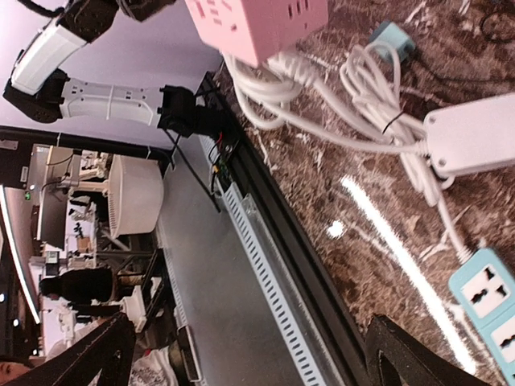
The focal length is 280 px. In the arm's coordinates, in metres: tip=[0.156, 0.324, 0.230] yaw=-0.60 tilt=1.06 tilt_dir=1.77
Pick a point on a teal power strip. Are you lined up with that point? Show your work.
Teal power strip: at (481, 285)
Spot straight below the gripper: (427, 273)
Offset right in the picture ~ 0.059 m
Offset up in the picture ~ -0.009 m
Picture right, in the arm's axes = (cos(yaw), sin(yaw)) = (cos(-0.60), sin(-0.60)) = (0.825, -0.565)
Picture up, in the arm's axes = (-sin(yaw), cos(yaw)) = (0.565, 0.825)
Move = offset right * picture right + offset up * picture up = 0.059 * (0.825, -0.565) + (-0.009) * (0.565, 0.825) = (0.044, -0.041) m
Goal = tip + move = (0.156, 0.324) + (0.044, -0.041) = (0.200, 0.283) m
Length of the move = sqrt(0.044**2 + (-0.041)**2) = 0.060 m
Lined up (within 0.02 m)? 0.060 >= 0.02, so no
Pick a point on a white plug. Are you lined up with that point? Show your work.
White plug: at (471, 136)
Spot straight below the gripper: (427, 273)
Offset right in the picture ~ 0.067 m
Offset up in the picture ~ 0.105 m
Picture right, in the arm's axes = (cos(yaw), sin(yaw)) = (cos(-0.60), sin(-0.60)) = (0.825, -0.565)
Picture up, in the arm's axes = (-sin(yaw), cos(yaw)) = (0.565, 0.825)
Move = offset right * picture right + offset up * picture up = 0.067 * (0.825, -0.565) + 0.105 * (0.565, 0.825) = (0.115, 0.049) m
Goal = tip + move = (0.156, 0.324) + (0.115, 0.049) = (0.271, 0.373) m
Length of the move = sqrt(0.115**2 + 0.049**2) = 0.125 m
Lined up (within 0.02 m)? 0.125 >= 0.02, so no
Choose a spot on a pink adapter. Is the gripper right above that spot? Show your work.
Pink adapter: at (251, 30)
Spot straight below the gripper: (427, 273)
Offset right in the picture ~ 0.006 m (as if seen from straight overhead; perspective puts the point's pixel left of the landing spot)
Offset up in the picture ~ 0.130 m
Picture right, in the arm's axes = (cos(yaw), sin(yaw)) = (cos(-0.60), sin(-0.60)) = (0.825, -0.565)
Picture up, in the arm's axes = (-sin(yaw), cos(yaw)) = (0.565, 0.825)
Move = offset right * picture right + offset up * picture up = 0.006 * (0.825, -0.565) + 0.130 * (0.565, 0.825) = (0.078, 0.104) m
Goal = tip + move = (0.156, 0.324) + (0.078, 0.104) = (0.234, 0.428) m
Length of the move = sqrt(0.078**2 + 0.104**2) = 0.130 m
Lined up (within 0.02 m)? 0.130 >= 0.02, so no
